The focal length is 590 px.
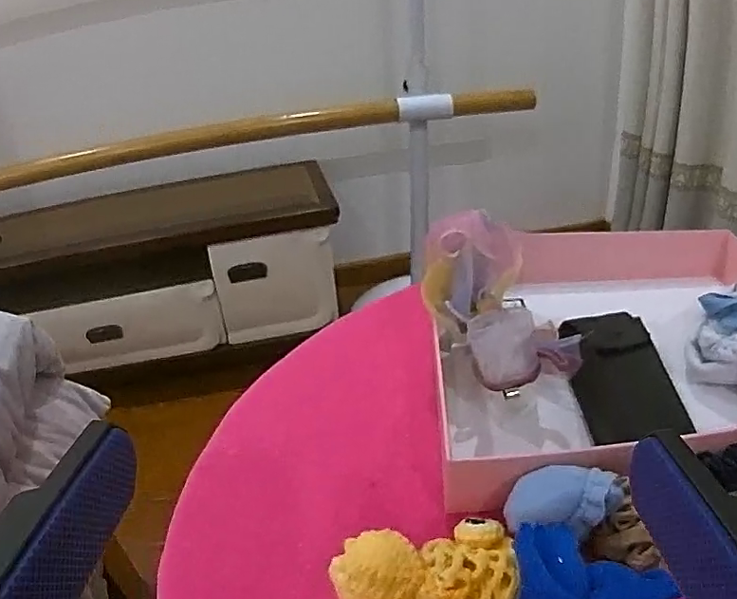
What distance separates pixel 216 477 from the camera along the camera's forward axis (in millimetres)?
366

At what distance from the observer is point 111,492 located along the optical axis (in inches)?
3.90

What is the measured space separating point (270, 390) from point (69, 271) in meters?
1.144

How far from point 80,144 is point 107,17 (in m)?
0.359

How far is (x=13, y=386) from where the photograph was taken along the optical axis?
51.9 cm

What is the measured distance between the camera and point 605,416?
35.5cm

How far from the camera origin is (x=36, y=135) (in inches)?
54.90

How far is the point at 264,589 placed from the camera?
29.6 centimetres

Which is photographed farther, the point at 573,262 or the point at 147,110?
the point at 147,110

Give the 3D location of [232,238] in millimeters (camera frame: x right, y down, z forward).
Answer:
(-318, -140, 1353)

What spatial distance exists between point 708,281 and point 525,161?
1428mm

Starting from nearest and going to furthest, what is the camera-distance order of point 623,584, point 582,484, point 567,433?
point 623,584, point 582,484, point 567,433

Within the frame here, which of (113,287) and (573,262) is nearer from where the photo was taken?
(573,262)

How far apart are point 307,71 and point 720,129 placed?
1.126 m

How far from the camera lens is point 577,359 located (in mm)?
402

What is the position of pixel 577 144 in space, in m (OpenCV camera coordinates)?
(0.705, -0.517, 1.860)

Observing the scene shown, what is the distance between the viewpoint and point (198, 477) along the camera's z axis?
0.366 meters

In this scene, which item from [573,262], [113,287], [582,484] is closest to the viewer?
[582,484]

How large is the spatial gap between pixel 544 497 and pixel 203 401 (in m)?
1.323

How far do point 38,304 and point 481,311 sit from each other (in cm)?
127.7

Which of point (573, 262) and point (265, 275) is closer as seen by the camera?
point (573, 262)

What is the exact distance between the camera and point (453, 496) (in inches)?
13.03

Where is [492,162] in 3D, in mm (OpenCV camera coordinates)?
(398, -435, 1828)
